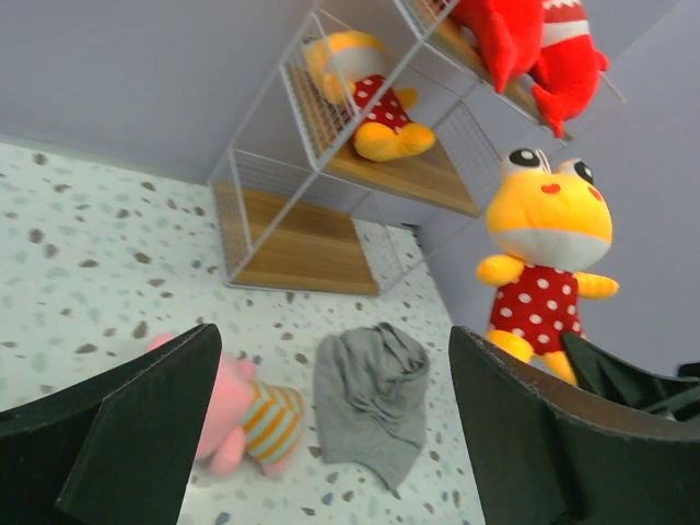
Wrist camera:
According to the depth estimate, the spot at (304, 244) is 73.2 centimetres from the camera.
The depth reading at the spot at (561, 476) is 7.0 centimetres.
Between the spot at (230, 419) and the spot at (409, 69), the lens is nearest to the spot at (230, 419).
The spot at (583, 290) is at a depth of 37.9 centimetres.
